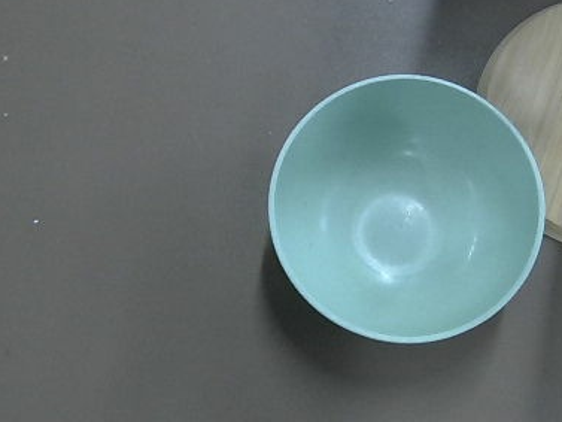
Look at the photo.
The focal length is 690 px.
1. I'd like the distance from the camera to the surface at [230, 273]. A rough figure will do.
~39 cm
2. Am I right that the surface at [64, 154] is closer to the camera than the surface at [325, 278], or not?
no
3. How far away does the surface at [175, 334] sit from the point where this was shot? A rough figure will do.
~38 cm
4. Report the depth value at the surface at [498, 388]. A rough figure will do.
~36 cm
